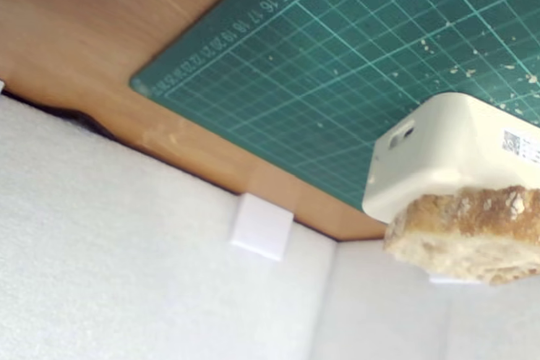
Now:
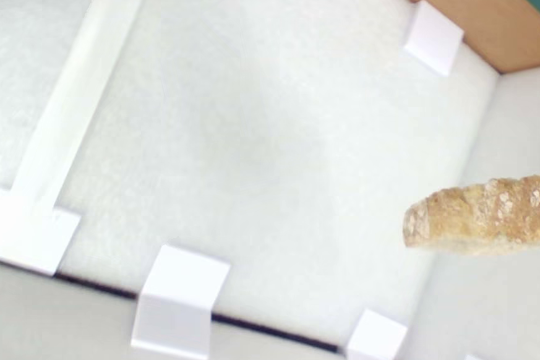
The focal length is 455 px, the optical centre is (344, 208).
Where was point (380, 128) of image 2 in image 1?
[212, 329]
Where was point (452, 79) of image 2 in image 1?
[288, 259]
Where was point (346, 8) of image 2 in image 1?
[157, 217]
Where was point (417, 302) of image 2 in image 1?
out of view
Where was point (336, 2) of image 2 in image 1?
[145, 214]
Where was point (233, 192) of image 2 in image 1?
out of view
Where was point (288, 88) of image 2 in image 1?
[90, 316]
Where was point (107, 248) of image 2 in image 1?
out of view
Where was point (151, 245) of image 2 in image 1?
out of view
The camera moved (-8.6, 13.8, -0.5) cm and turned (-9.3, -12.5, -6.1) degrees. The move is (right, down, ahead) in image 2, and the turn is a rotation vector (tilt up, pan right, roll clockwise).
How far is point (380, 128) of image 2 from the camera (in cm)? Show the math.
In image 1: (212, 329)
Lens distortion: small
Without the rotation = (212, 329) rotated by (9.3, 12.5, 6.1) degrees = (309, 241)
Shift in y = 241 - 128 = 113 px
Pixels from centre = 241 - 208 = 33 px
Depth = (focal length × move down - pixels from centre × move ahead) / shift = (455 × 13.8 - 33 × (-0.5)) / 113 = (6279 - (-16.5)) / 113 = 6295.5 / 113 = 55.7 cm
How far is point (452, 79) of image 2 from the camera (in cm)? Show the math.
In image 1: (288, 259)
Lens distortion: small
Without the rotation = (288, 259) rotated by (9.3, 12.5, 6.1) degrees = (387, 184)
Shift in y = 184 - 79 = 105 px
Pixels from centre = 184 - 208 = -24 px
Depth = (focal length × move down - pixels from centre × move ahead) / shift = (455 × 13.8 - (-24) × (-0.5)) / 105 = (6279 - 12) / 105 = 6267 / 105 = 59.7 cm
